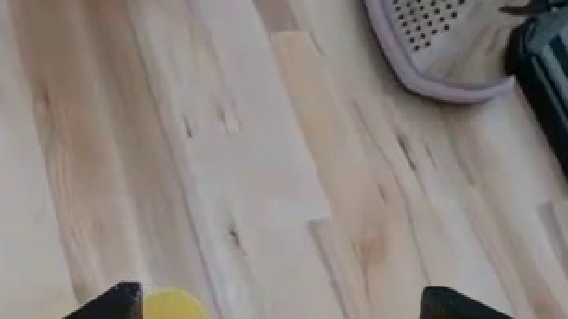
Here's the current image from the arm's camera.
Range to the spot at pixel [470, 45]? Report lengths in centimetres. A rough figure will do. -> 45 cm from the camera.
What's the range from the camera to the spot at pixel [567, 203]? Report lengths in centimetres. A rough figure will do. -> 50 cm or so.
Does the camera see the spot at pixel [13, 312] from a shorter distance than the spot at pixel [127, 316]? (Y/N) -> N
